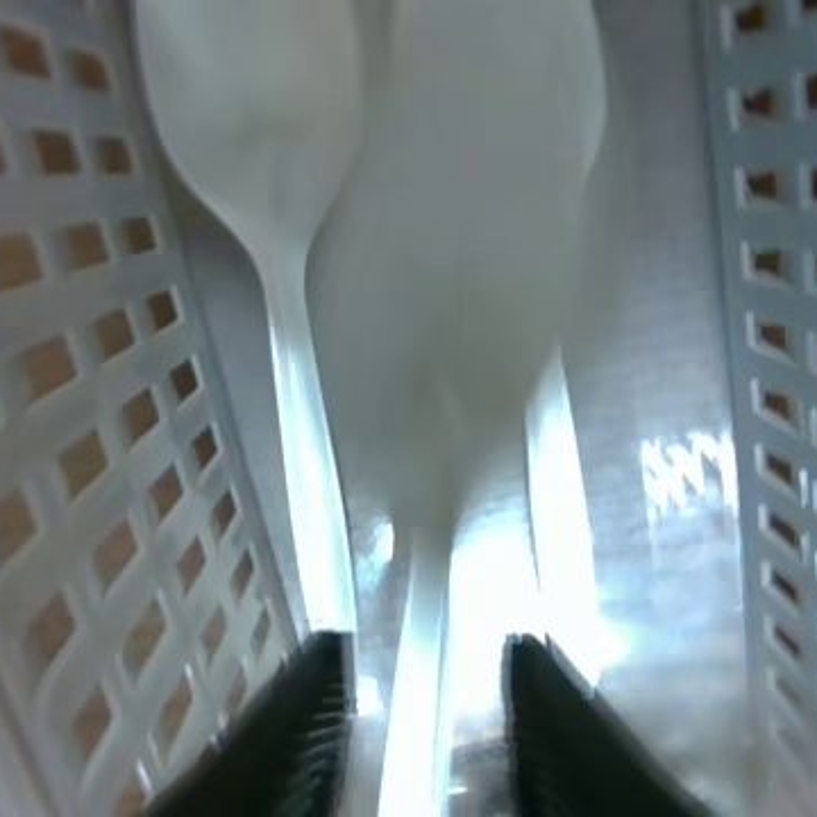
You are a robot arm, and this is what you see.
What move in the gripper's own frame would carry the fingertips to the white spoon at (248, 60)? Using the gripper's own axes, the move from the fingertips to the white spoon at (248, 60) is 1.2 inches to the left, 2.8 inches up and 2.9 inches forward.
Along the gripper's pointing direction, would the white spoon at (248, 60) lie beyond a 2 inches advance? yes
